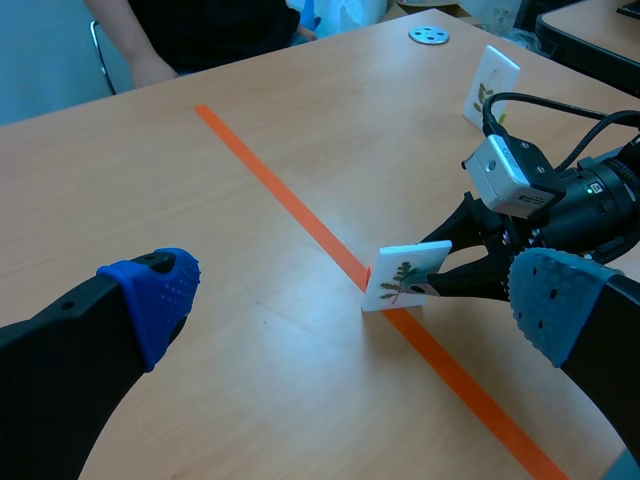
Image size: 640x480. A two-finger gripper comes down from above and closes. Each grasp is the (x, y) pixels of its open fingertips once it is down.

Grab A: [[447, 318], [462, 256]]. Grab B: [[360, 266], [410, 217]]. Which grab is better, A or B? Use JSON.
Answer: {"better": "A", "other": "slips"}

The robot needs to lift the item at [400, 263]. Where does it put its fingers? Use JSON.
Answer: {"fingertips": [[364, 271], [477, 282]]}

